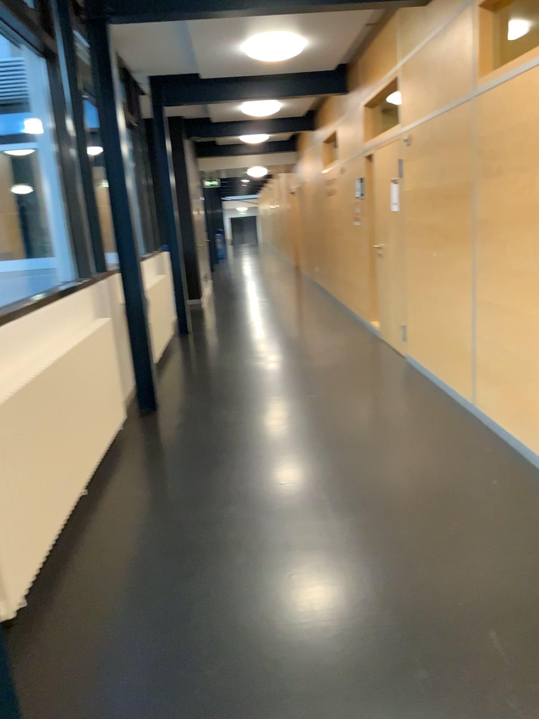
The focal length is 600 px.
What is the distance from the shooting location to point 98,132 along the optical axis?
4.41m

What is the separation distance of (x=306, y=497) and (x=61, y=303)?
1.78m

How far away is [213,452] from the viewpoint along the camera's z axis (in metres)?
3.79

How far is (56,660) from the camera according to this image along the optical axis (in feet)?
6.77

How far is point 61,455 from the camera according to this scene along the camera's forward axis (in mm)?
2908

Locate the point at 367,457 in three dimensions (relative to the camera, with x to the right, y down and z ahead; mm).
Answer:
(587, 627, 3521)

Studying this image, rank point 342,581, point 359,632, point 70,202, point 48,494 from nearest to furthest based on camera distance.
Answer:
point 359,632 → point 342,581 → point 48,494 → point 70,202

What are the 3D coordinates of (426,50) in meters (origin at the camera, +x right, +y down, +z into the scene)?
(1.15, -2.19, 4.35)

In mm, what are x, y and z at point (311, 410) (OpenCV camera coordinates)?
(319, 431, 4398)

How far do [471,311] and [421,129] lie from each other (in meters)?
1.61

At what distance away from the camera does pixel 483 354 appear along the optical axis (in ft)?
12.3

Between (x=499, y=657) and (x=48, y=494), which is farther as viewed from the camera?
(x=48, y=494)

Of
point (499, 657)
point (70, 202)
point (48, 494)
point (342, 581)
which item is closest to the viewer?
point (499, 657)

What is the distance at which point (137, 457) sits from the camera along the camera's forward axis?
3.81 meters

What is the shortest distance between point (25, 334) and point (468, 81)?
3.01 m

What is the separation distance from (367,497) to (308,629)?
3.37ft

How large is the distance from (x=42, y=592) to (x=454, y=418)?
9.25 ft

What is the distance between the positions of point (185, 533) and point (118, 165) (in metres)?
2.89

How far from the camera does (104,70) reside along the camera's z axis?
4293 millimetres

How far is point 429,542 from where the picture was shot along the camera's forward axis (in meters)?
2.60

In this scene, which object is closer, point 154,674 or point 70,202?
point 154,674

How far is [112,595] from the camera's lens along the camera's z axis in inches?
94.3

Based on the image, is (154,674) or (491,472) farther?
(491,472)
